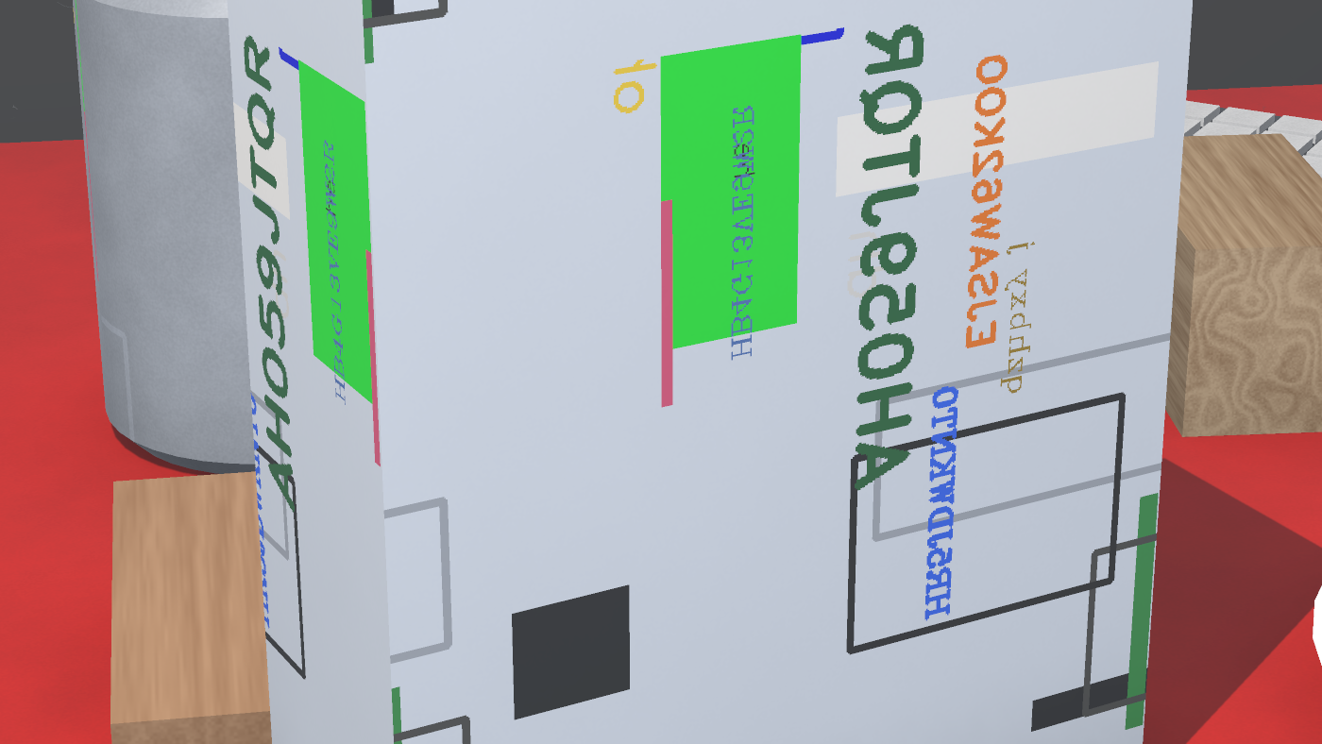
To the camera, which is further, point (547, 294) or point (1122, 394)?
point (1122, 394)

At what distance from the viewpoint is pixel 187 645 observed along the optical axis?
59.8cm

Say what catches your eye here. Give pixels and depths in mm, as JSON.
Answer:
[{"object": "block", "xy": [188, 613], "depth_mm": 611}]

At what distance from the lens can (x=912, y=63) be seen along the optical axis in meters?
0.515

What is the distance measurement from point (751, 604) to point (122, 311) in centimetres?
26.3

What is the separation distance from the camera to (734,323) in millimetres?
514

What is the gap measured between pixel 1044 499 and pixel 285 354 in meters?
0.149

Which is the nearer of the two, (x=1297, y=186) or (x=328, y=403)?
(x=328, y=403)

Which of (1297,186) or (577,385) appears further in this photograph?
(1297,186)

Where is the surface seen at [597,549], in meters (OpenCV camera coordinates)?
(-0.011, 0.031, 0.516)

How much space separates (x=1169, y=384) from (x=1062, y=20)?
273mm

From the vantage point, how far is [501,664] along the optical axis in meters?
0.515

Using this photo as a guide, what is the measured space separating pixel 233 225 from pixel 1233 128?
382 mm

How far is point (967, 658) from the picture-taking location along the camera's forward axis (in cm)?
56.8

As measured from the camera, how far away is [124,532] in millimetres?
647

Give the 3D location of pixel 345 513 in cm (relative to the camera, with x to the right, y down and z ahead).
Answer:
(-5.5, 2.4, 50.9)

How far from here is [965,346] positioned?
0.542 m

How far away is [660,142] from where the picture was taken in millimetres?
494
